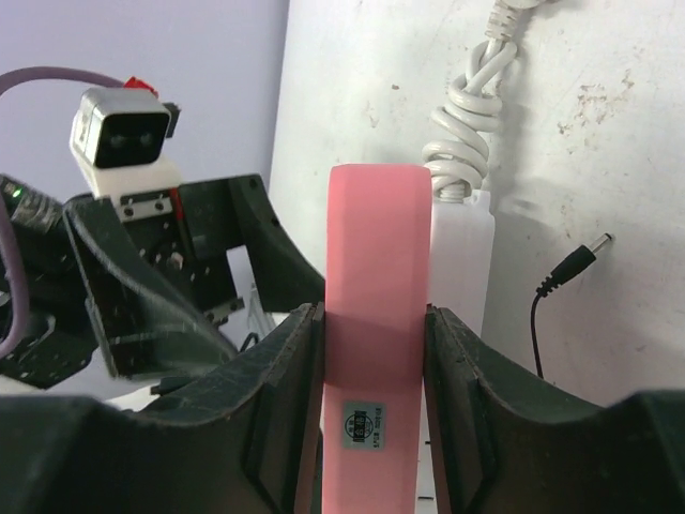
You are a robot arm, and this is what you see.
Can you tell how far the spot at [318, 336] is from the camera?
Looks like 5.1 inches.
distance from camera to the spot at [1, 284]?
Estimated at 13.0 inches.
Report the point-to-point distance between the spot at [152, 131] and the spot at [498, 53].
About 8.1 inches, straight-line.
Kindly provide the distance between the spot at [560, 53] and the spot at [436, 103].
About 4.1 inches.
